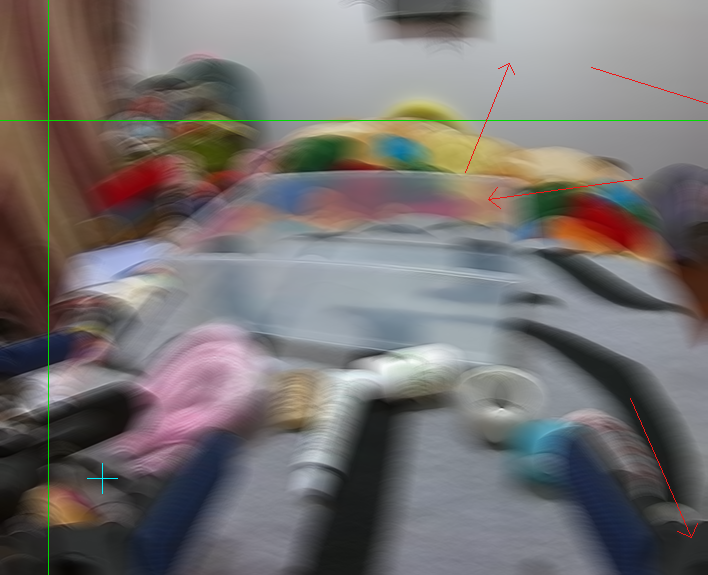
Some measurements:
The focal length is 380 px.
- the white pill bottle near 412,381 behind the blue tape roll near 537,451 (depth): 5.2 centimeters
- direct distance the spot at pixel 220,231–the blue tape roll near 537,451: 29.7 centimeters
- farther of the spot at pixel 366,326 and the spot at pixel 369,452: The spot at pixel 366,326
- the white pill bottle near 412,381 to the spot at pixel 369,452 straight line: 4.6 centimeters
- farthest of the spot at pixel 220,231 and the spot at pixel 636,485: The spot at pixel 220,231
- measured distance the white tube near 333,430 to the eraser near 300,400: 3.2 centimeters
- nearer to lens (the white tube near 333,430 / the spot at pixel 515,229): The white tube near 333,430
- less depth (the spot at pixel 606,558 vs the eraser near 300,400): The spot at pixel 606,558
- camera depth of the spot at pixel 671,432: 15.2 centimeters
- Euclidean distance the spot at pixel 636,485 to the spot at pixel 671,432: 15.7 centimeters
